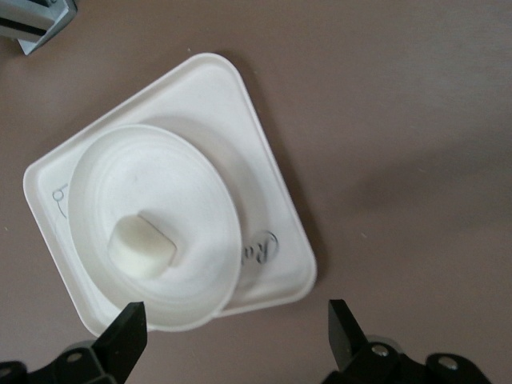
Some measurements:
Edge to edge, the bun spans 6.6 centimeters.
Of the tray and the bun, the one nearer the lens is the tray.
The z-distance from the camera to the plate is 32.8 centimeters.
